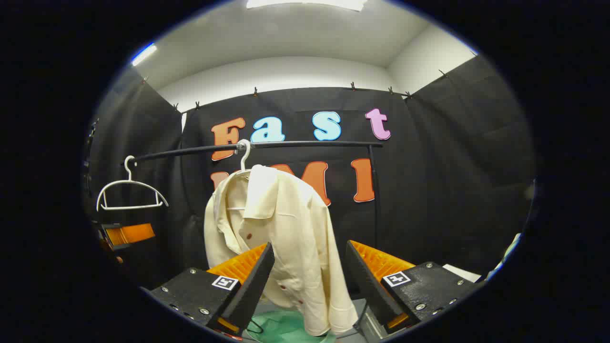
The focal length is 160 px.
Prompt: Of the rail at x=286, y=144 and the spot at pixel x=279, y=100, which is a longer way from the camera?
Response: The spot at pixel x=279, y=100.

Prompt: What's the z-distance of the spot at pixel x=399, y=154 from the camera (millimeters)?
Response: About 990 millimeters.

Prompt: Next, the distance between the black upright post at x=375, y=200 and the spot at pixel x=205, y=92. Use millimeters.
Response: About 1756 millimeters.

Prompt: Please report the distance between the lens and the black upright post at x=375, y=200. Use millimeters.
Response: About 477 millimeters.

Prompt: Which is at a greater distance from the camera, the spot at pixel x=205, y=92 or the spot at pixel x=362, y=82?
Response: The spot at pixel x=362, y=82.

